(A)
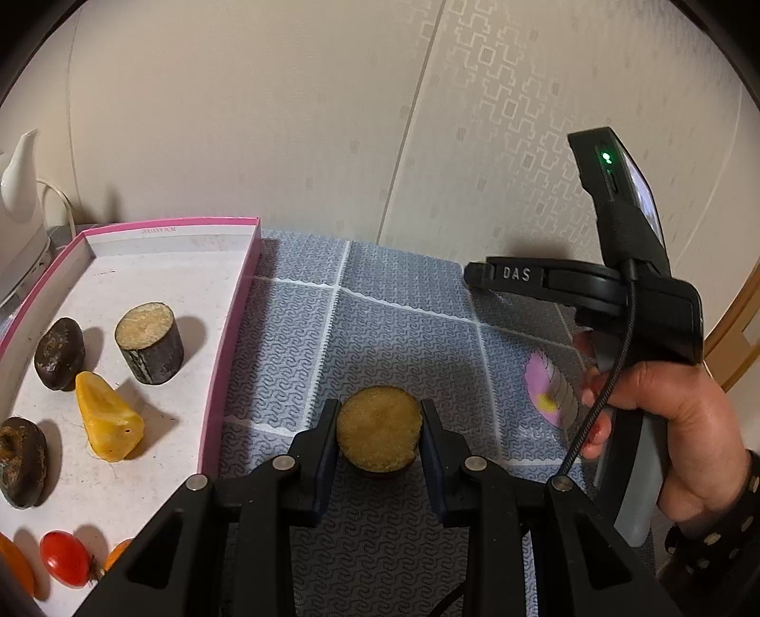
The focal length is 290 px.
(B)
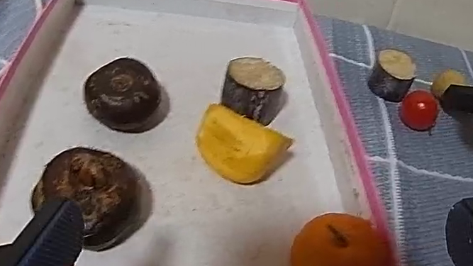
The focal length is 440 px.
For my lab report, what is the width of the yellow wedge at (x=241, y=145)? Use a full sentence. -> The yellow wedge at (x=241, y=145) has a width of 4.5 centimetres.
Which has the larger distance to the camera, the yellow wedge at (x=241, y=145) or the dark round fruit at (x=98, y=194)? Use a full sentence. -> Depth comparison of the yellow wedge at (x=241, y=145) and the dark round fruit at (x=98, y=194): the farther is the yellow wedge.
